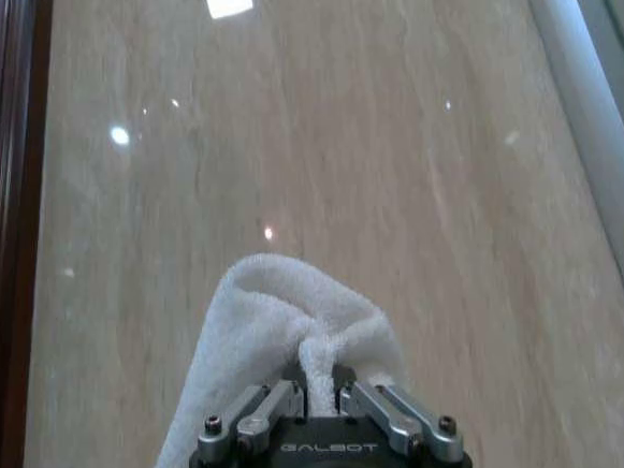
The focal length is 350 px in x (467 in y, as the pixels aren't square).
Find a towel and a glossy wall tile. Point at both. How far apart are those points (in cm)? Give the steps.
Towel: at (274, 310), depth ≈ 22.9 cm
Glossy wall tile: at (382, 128), depth ≈ 33.3 cm
Offset in the image plane ≈ 15.4 cm
Depth offset = 33.3 - 22.9 = 10.4 cm
Total distance = sqrt(offset in the image plane^2 + depth offset^2) = sqrt(15.4^2 + 10.4^2) = 18.6 cm
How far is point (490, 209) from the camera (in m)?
0.308
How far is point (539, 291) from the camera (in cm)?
28.8
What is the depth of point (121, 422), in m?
0.277
